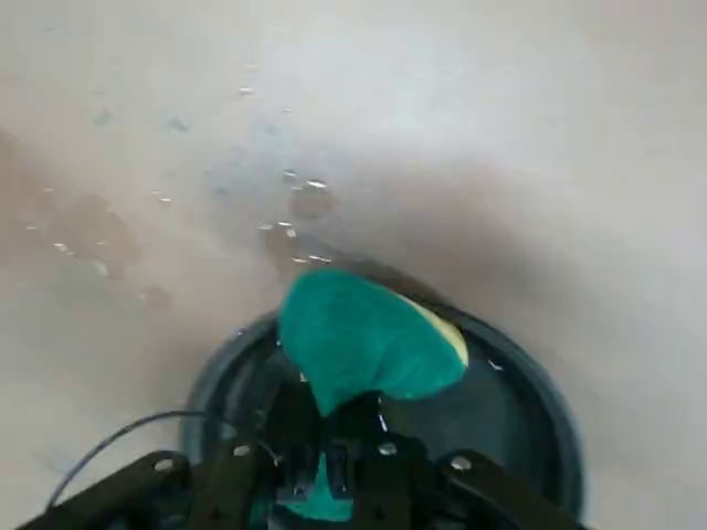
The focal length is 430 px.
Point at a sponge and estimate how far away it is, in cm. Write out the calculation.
Pixel: (355, 336)
Endpoints: (361, 277), (382, 392)
Span in pixels = sqrt((382 - 361)**2 + (392 - 277)**2) = 117 px
Real span ~ 3.9 cm
Distance = focal length * real span / span in pixels = 430 * 3.9 / 117 = 14.3 cm
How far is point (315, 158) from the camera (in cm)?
16.9
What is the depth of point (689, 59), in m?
0.14
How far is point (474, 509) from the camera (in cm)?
8.9
